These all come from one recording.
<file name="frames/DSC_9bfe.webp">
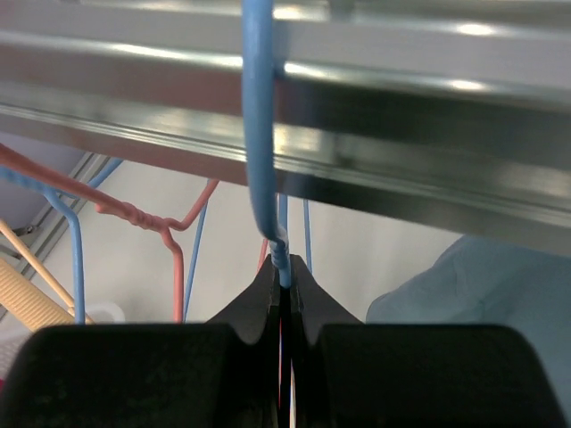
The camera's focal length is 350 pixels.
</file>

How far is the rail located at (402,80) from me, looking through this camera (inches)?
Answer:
about 2 in
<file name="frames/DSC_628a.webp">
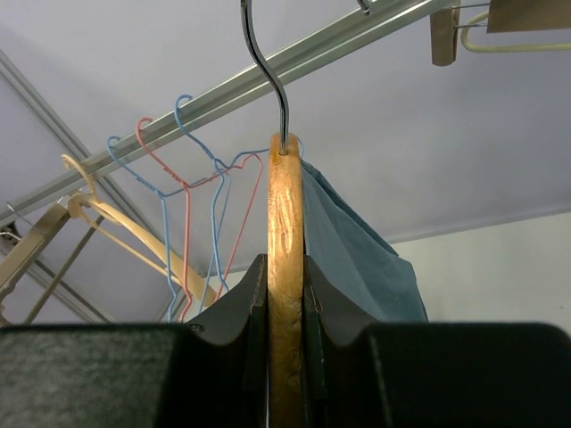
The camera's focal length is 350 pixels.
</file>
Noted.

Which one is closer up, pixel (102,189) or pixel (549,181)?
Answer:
pixel (549,181)
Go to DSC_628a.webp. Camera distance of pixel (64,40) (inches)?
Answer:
about 29 in
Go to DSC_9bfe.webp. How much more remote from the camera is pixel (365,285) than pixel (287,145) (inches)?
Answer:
about 19 in
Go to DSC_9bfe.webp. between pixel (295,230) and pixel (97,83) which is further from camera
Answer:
pixel (295,230)
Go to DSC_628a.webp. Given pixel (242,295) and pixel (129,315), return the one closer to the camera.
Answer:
pixel (242,295)
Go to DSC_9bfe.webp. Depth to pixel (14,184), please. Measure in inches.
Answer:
about 24 in
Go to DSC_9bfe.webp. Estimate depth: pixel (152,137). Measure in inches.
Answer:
about 3 in
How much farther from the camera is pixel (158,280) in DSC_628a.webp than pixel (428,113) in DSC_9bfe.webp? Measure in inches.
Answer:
39 in
